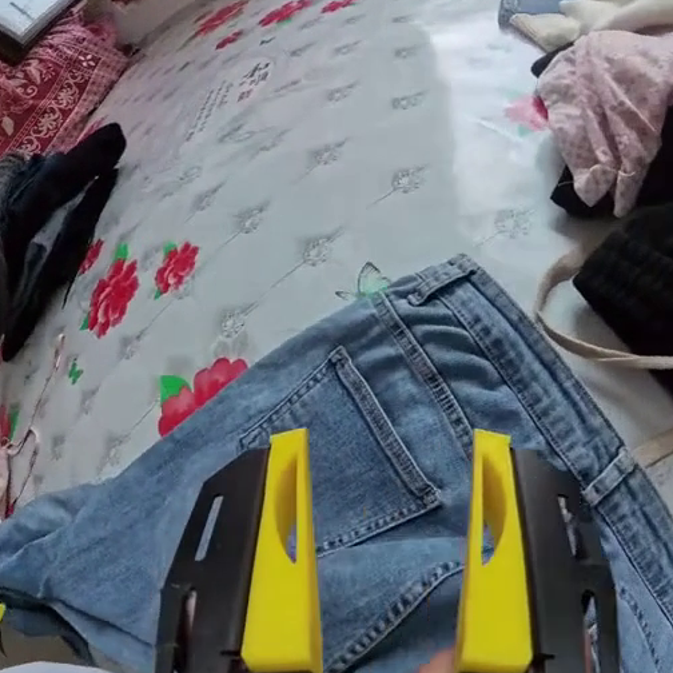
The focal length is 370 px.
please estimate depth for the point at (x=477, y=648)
approx. 0.046 metres
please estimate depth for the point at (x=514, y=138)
approx. 0.372 metres
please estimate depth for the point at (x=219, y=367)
approx. 0.418 metres
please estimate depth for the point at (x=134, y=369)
approx. 0.502 metres
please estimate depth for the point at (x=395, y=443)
approx. 0.279 metres
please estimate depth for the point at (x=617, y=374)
approx. 0.244 metres
